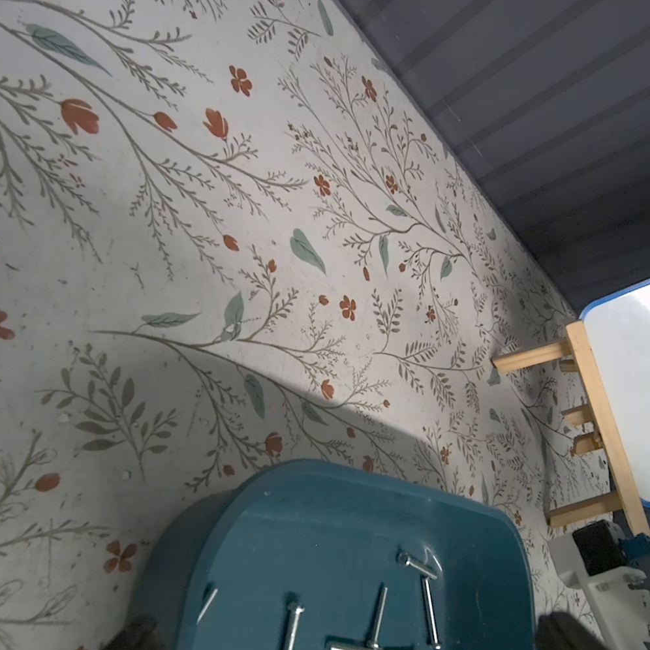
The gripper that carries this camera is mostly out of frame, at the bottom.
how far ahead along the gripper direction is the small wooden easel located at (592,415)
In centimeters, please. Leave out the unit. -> 29.3
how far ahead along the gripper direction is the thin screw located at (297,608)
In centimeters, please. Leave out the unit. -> 8.6
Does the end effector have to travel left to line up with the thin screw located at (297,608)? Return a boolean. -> True
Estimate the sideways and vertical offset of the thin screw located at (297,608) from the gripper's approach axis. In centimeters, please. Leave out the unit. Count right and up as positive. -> [-2.4, -10.3]
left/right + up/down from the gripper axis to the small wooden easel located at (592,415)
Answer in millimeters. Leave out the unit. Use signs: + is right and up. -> [233, -120]
